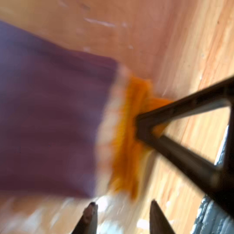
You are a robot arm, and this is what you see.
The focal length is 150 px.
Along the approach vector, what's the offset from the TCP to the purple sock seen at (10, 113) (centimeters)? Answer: 2.0 centimeters
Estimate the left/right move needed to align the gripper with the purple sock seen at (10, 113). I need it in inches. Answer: Left: 2.5 inches
